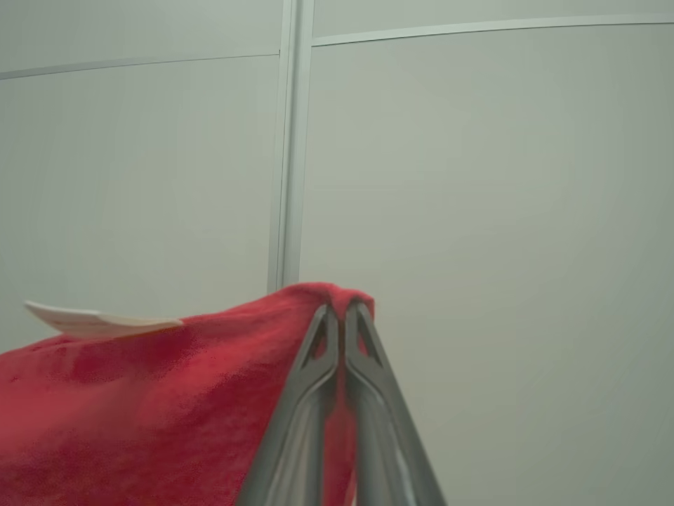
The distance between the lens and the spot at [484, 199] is 627 millimeters.
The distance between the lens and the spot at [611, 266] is 571 millimeters.
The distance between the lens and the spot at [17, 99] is 858 millimeters.
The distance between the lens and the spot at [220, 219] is 715 millimeters.
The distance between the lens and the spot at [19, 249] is 777 millimeters.
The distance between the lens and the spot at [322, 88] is 719 millimeters.
